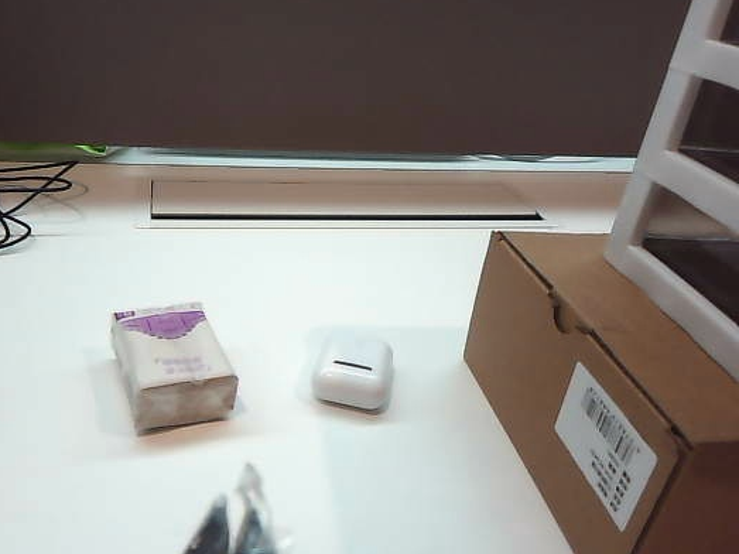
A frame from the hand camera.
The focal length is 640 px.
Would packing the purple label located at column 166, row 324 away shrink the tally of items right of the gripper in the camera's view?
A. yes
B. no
B. no
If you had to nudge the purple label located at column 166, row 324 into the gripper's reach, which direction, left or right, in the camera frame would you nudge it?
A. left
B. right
B. right
